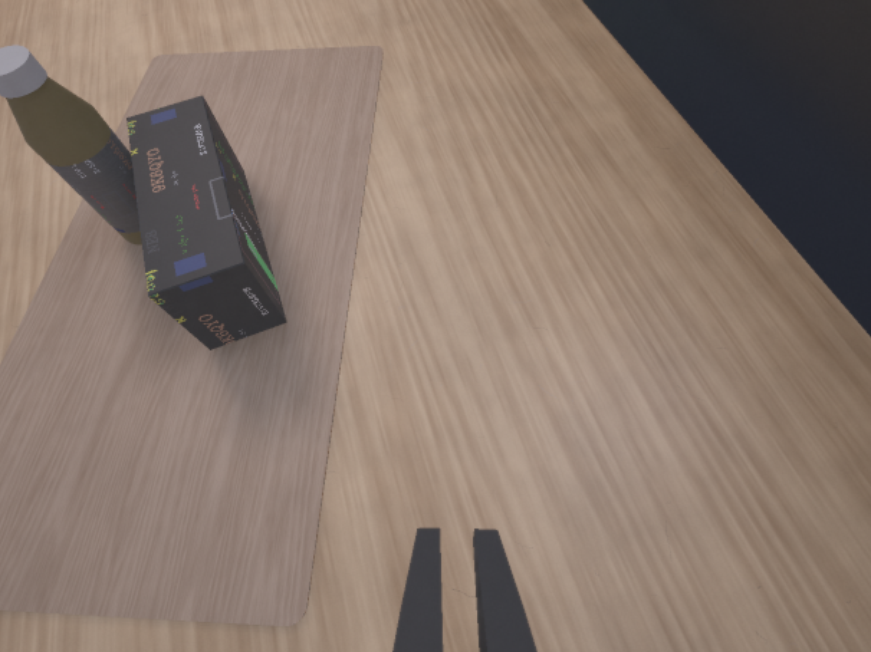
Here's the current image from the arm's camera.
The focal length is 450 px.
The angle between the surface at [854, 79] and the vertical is 0 deg.
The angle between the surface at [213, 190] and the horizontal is 0 deg.
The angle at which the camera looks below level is 61 deg.
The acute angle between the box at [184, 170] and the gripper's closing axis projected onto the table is 68 deg.
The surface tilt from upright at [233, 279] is 0 deg.
